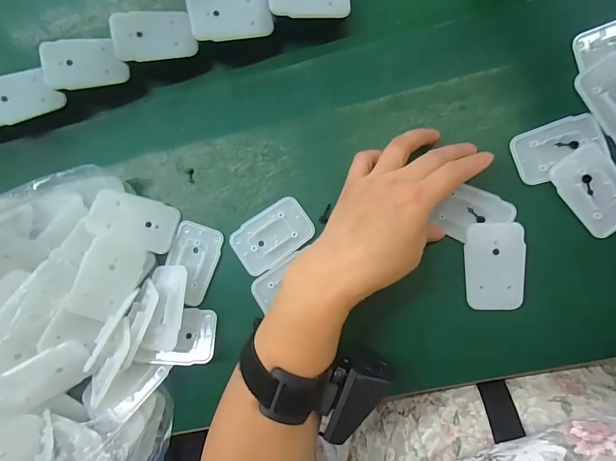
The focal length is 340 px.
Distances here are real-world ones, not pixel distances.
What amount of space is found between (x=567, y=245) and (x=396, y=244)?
16.5 cm

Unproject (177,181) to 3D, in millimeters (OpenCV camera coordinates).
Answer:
(-118, -44, 302)

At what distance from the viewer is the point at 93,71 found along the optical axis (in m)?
0.291

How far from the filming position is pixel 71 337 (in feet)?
0.920

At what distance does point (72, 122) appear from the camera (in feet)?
1.069

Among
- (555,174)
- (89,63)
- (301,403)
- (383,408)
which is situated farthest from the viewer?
(383,408)

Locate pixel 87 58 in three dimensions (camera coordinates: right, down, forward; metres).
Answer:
(-0.190, -0.148, 0.289)

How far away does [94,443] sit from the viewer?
25.8 centimetres

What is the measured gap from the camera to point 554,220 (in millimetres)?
273

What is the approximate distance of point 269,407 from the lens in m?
0.215

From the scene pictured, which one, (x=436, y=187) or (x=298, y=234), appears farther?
(x=298, y=234)

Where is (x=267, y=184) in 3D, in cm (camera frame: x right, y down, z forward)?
(-3.6, -4.0, 29.6)

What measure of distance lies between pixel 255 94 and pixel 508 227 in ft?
0.796

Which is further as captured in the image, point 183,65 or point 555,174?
point 183,65

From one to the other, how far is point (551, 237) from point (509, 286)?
5.6 centimetres

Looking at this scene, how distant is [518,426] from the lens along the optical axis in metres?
0.265

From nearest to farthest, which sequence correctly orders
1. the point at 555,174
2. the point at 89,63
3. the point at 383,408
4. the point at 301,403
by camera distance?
the point at 301,403 < the point at 555,174 < the point at 89,63 < the point at 383,408

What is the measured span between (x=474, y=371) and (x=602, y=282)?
12.3 cm

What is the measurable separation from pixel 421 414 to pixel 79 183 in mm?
366

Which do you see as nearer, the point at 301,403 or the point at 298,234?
the point at 301,403

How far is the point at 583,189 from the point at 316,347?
0.239 metres

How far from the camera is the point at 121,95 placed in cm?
32.0

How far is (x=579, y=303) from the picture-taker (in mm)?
271
